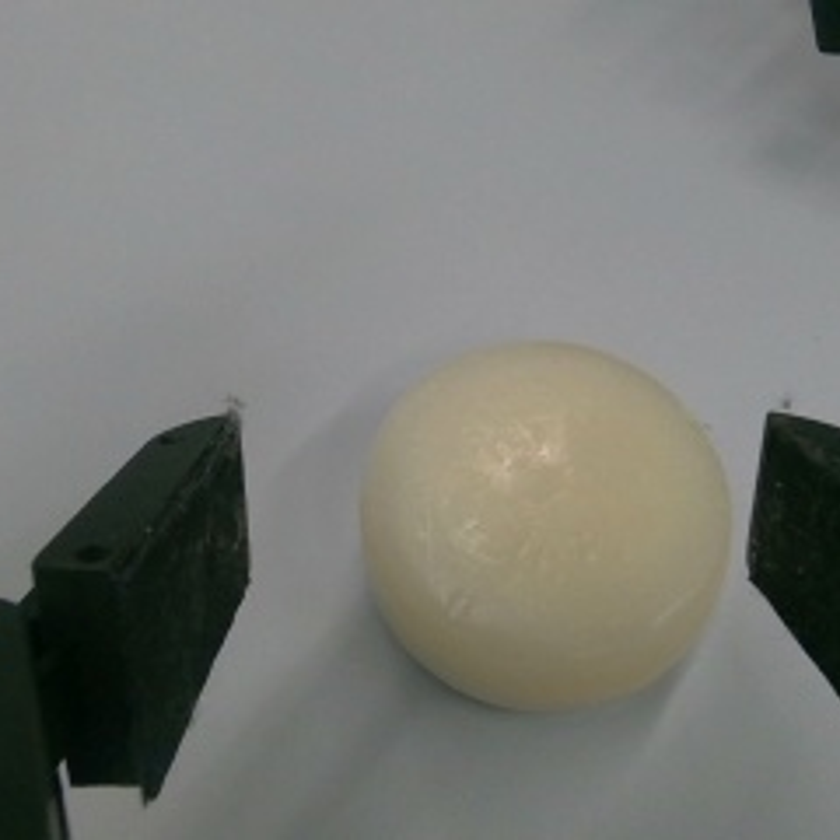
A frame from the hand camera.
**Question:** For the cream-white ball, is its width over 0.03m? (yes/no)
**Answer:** Yes

